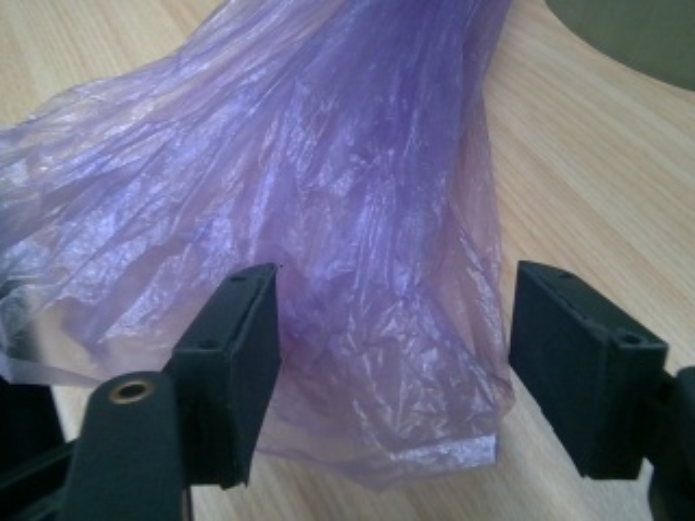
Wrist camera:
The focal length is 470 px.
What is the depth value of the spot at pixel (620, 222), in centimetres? approx. 14.2 cm
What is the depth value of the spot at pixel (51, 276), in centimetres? approx. 9.7 cm
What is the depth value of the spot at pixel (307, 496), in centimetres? approx. 9.7 cm
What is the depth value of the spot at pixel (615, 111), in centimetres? approx. 16.9 cm
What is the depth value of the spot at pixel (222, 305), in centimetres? approx. 7.6 cm
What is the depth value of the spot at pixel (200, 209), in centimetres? approx. 10.7 cm
